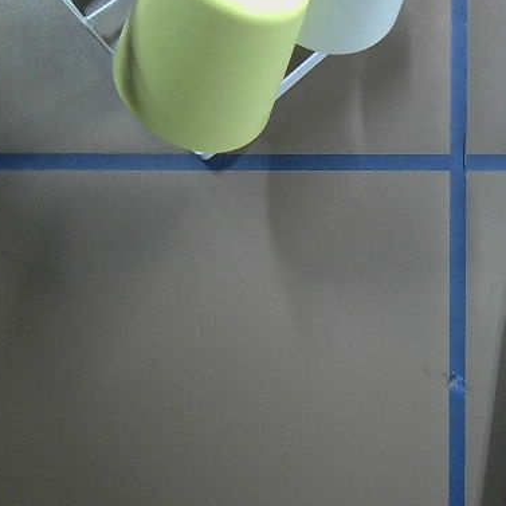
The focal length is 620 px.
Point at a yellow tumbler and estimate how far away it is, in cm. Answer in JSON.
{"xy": [200, 66], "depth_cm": 24.7}
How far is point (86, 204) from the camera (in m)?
0.38
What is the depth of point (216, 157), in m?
0.38
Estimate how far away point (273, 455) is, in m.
0.38
